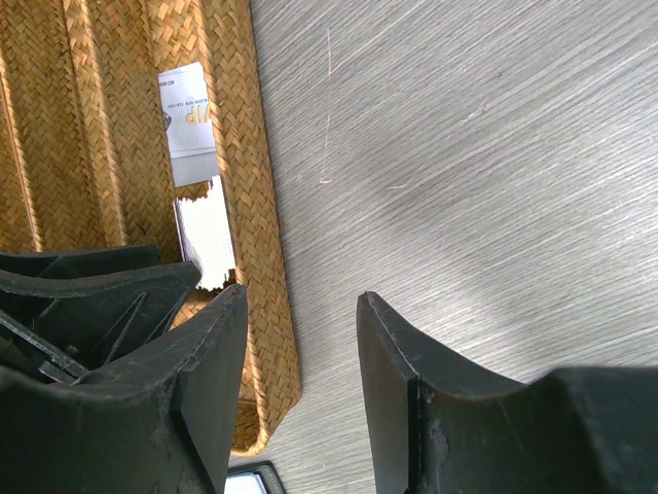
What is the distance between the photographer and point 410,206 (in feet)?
0.931

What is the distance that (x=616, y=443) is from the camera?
0.032m

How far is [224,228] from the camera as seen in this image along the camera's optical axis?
0.250 metres

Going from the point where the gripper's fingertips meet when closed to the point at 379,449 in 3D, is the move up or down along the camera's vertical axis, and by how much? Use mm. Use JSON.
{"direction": "down", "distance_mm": 28}

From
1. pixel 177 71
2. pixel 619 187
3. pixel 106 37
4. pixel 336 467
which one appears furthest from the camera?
pixel 336 467

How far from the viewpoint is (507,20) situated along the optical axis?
0.248 metres

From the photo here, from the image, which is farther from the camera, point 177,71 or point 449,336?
point 177,71

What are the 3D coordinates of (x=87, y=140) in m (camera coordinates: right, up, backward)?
(-0.200, 0.088, -0.359)

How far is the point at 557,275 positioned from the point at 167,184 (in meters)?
0.269

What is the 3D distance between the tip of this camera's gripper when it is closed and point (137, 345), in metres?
0.128

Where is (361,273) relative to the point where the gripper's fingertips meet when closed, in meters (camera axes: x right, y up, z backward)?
(0.031, 0.000, -0.153)

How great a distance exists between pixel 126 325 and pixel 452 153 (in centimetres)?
20.8

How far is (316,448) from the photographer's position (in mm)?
340

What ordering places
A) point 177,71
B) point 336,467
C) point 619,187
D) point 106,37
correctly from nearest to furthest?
1. point 619,187
2. point 106,37
3. point 177,71
4. point 336,467

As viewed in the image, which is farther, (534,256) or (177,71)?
(177,71)

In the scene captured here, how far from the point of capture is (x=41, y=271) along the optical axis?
0.227 metres

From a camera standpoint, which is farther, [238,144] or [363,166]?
[363,166]

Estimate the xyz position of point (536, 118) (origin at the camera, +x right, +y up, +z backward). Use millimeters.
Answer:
(115, 71, -252)

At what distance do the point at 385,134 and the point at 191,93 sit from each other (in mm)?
142

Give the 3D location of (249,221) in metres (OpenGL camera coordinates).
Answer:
(-0.049, 0.015, -0.272)

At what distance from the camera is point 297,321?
1.067ft

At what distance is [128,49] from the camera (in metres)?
0.294

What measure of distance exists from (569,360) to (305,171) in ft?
0.660

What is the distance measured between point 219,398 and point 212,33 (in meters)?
0.219

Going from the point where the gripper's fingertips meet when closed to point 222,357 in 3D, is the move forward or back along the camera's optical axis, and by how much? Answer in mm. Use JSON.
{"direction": "back", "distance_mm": 47}

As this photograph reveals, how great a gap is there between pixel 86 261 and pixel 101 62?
0.129 m

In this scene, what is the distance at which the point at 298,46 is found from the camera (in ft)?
0.948
